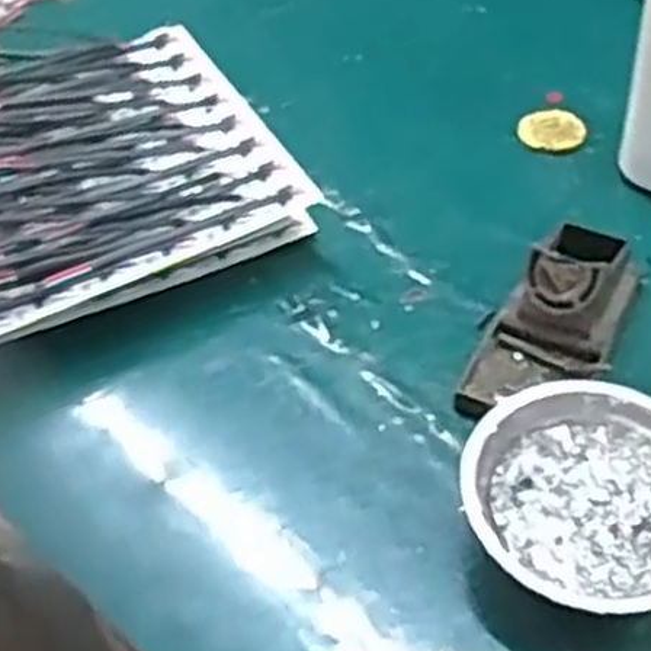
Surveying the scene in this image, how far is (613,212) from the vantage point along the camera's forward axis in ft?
2.330

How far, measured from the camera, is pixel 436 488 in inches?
21.94

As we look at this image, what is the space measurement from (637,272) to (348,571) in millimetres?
286

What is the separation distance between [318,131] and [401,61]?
0.369 feet

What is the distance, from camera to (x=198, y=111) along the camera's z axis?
28.06 inches

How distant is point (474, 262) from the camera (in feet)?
2.234

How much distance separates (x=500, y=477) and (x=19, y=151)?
35.6 centimetres

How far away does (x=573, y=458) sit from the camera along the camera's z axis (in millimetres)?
553

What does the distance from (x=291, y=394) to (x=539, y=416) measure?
144 millimetres

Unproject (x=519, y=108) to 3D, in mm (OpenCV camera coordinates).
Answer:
(149, -167, 803)

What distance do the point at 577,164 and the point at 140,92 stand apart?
309mm

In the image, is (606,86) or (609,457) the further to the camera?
(606,86)

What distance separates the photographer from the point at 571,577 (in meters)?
0.508

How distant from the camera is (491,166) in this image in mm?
752

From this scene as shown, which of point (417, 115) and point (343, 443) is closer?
point (343, 443)

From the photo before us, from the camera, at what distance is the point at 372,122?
31.31 inches

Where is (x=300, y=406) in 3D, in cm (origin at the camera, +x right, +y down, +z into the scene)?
(-1.4, 4.6, 60.2)

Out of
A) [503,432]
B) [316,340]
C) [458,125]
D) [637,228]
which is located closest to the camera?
[503,432]

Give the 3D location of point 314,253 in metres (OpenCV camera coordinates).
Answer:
(-0.007, -0.047, 0.690)

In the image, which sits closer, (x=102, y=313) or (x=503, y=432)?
(x=503, y=432)

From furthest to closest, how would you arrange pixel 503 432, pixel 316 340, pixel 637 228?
pixel 637 228 → pixel 316 340 → pixel 503 432

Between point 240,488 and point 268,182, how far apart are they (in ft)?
0.683

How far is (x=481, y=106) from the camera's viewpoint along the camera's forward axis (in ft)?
2.621
